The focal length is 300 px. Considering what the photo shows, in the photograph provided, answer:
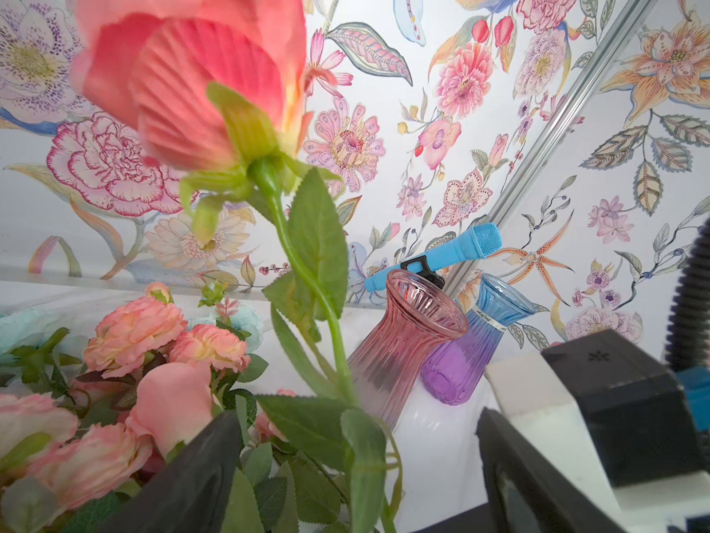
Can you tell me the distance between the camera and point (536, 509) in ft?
0.220

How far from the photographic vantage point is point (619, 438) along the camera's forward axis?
7.9cm

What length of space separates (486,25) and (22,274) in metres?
0.769

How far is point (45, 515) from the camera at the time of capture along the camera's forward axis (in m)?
0.133

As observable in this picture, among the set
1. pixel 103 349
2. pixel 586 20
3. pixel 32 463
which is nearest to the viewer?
pixel 32 463

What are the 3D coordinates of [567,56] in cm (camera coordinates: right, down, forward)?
(45.7, -42.2, 62.3)

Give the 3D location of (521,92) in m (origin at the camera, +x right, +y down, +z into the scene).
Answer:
(0.354, -0.346, 0.620)

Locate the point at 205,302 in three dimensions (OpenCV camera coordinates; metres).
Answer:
(-0.205, 0.046, 0.415)

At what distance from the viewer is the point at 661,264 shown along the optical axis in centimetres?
54.9

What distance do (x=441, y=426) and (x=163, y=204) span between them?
1.755 ft

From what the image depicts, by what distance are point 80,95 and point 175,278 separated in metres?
0.252

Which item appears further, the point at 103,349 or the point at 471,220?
the point at 471,220

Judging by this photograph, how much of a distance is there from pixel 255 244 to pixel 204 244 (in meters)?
0.079

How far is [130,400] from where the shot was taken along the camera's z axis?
0.236 meters

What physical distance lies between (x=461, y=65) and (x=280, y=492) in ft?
2.048

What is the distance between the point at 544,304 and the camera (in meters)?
0.694

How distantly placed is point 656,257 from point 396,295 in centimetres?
59.6

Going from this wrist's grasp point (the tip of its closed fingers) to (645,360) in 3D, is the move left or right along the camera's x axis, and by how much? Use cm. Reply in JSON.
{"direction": "right", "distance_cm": 7.8}

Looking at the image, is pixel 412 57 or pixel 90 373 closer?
pixel 90 373

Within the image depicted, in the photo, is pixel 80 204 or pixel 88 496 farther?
pixel 80 204

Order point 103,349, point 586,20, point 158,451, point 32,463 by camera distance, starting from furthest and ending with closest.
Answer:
1. point 586,20
2. point 103,349
3. point 158,451
4. point 32,463

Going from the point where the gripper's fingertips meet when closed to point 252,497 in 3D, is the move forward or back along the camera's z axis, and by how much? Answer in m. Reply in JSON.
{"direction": "forward", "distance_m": 0.097}

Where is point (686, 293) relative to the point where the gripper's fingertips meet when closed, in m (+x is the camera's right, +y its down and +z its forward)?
(0.107, -0.040, 0.000)

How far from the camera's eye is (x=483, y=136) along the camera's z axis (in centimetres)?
63.8

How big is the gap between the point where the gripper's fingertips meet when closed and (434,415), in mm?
477

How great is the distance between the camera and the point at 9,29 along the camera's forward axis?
0.283 meters

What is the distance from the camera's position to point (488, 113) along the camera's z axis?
60.9 cm
